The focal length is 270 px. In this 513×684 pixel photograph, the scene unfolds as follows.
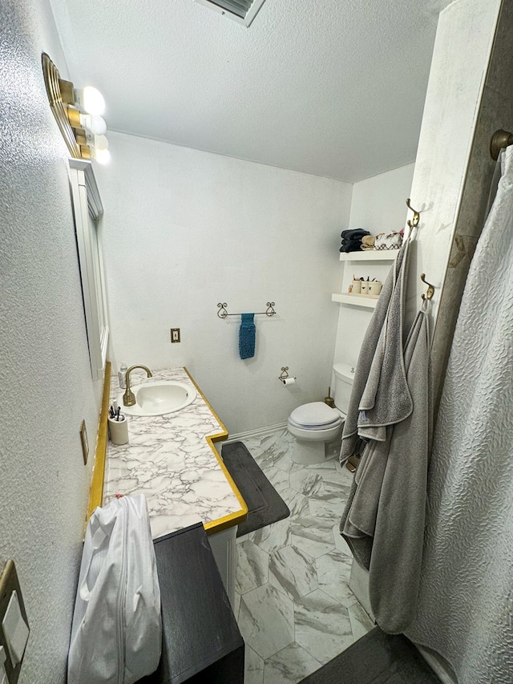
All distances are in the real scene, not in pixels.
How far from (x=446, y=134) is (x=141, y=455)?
168 cm

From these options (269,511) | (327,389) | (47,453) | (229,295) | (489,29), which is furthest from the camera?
(327,389)

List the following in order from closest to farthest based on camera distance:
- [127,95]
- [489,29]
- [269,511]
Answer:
[489,29] → [127,95] → [269,511]

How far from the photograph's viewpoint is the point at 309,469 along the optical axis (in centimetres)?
228

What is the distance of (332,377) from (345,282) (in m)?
0.97

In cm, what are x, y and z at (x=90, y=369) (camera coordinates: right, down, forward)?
(-62, 10, 102)

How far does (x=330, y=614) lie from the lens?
4.27 feet

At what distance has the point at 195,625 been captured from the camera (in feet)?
2.03

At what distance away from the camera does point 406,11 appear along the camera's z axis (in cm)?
91

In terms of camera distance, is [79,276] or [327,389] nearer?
[79,276]

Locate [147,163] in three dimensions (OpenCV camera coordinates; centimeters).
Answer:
(-72, -118, 180)

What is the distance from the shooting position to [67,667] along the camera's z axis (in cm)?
53

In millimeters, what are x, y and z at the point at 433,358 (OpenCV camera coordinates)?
(655, 59, 1006)

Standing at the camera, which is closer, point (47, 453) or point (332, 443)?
point (47, 453)

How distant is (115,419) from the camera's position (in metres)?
1.23

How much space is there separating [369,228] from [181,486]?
2.38 metres

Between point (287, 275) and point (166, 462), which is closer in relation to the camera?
point (166, 462)

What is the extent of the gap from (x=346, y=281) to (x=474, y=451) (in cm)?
199

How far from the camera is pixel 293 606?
1.33m

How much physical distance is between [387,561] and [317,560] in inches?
25.0

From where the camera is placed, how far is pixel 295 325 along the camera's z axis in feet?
8.48

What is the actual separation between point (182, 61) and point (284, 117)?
0.59 meters

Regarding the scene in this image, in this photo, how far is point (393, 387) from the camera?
3.24ft
